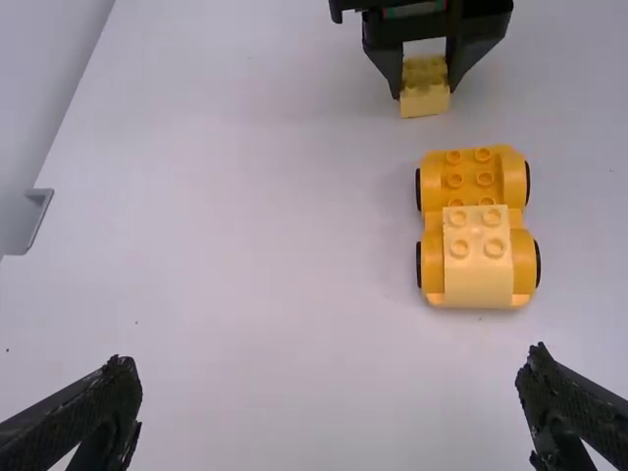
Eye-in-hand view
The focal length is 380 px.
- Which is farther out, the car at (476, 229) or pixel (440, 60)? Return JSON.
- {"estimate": "pixel (440, 60)"}
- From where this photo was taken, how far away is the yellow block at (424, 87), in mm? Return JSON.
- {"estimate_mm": 252}
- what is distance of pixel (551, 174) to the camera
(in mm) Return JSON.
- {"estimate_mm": 229}
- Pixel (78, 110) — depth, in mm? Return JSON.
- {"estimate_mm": 386}
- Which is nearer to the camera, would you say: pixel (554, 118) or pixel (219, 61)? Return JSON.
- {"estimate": "pixel (554, 118)"}
